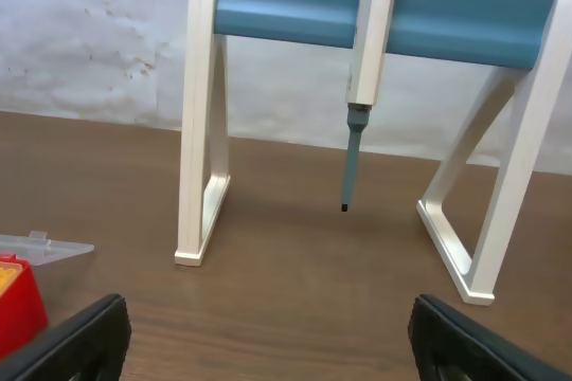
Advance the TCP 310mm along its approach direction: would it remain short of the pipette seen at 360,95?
No.
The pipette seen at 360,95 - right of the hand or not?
Yes.
